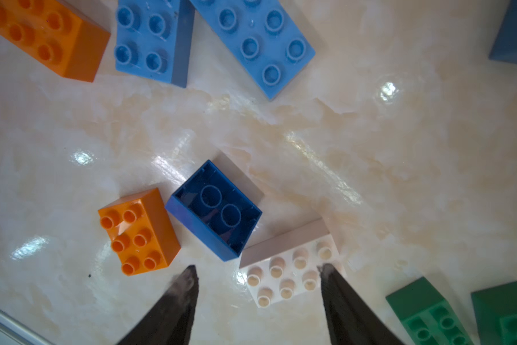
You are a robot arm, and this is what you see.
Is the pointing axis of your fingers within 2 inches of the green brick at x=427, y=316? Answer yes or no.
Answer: No
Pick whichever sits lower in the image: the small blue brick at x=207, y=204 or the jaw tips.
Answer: The jaw tips
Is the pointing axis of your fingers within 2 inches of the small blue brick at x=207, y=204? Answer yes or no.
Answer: Yes
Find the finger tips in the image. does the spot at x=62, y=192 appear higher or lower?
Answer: Higher
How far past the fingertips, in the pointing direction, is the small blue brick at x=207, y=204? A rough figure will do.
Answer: 3 centimetres
